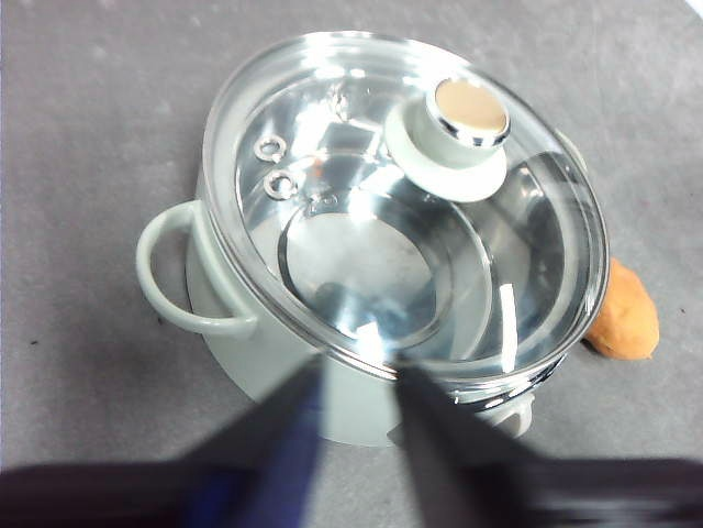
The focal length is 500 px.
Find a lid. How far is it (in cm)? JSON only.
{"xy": [406, 210], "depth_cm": 40.5}
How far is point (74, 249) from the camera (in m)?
0.350
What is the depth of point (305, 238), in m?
0.386
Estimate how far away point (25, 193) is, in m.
0.359
